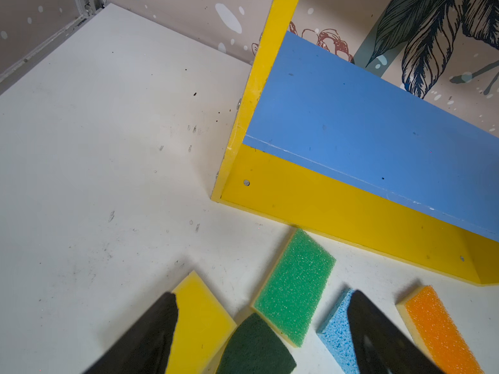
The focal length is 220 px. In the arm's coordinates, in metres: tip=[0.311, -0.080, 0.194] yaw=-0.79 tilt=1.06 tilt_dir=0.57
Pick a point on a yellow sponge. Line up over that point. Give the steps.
Yellow sponge: at (205, 325)
Spot straight below the gripper: (207, 313)
Offset right in the picture ≈ -0.001 m
Offset up in the picture ≈ -0.008 m
Picture right, in the arm's axes = (cos(yaw), sin(yaw)) = (cos(-0.79), sin(-0.79)) = (0.704, -0.710)
Picture up, in the arm's axes = (-sin(yaw), cos(yaw)) = (0.710, 0.704)
Move = offset right × picture right + offset up × picture up = -0.001 × (0.704, -0.710) + (-0.008) × (0.710, 0.704) = (-0.006, -0.005) m
Target = tip + move = (0.311, -0.080) + (-0.006, -0.005) = (0.305, -0.085) m
Distance to move = √((-0.006)² + (-0.005)²) = 0.008 m
Lined up before moving (within 0.02 m)? 0.008 < 0.02, so yes
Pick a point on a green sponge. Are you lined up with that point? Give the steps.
Green sponge: at (286, 301)
Spot straight below the gripper: (207, 313)
Offset right in the picture ≈ 0.093 m
Offset up in the picture ≈ 0.012 m
Picture right, in the arm's axes = (cos(yaw), sin(yaw)) = (cos(-0.79), sin(-0.79)) = (0.704, -0.710)
Picture up, in the arm's axes = (-sin(yaw), cos(yaw)) = (0.710, 0.704)
Move = offset right × picture right + offset up × picture up = 0.093 × (0.704, -0.710) + 0.012 × (0.710, 0.704) = (0.074, -0.058) m
Target = tip + move = (0.311, -0.080) + (0.074, -0.058) = (0.385, -0.138) m
Distance to move = √(0.074² + (-0.058)²) = 0.094 m
Lined up (within 0.02 m)? 0.094 ≥ 0.02, so no
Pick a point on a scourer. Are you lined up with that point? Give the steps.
Scourer: at (432, 328)
Spot straight below the gripper: (207, 313)
Offset right in the picture ≈ 0.319 m
Offset up in the picture ≈ -0.018 m
Picture right, in the arm's axes = (cos(yaw), sin(yaw)) = (cos(-0.79), sin(-0.79)) = (0.704, -0.710)
Picture up, in the arm's axes = (-sin(yaw), cos(yaw)) = (0.710, 0.704)
Move = offset right × picture right + offset up × picture up = 0.319 × (0.704, -0.710) + (-0.018) × (0.710, 0.704) = (0.212, -0.239) m
Target = tip + move = (0.311, -0.080) + (0.212, -0.239) = (0.523, -0.319) m
Distance to move = √(0.212² + (-0.239)²) = 0.319 m
Lined up (within 0.02 m)? 0.319 ≥ 0.02, so no
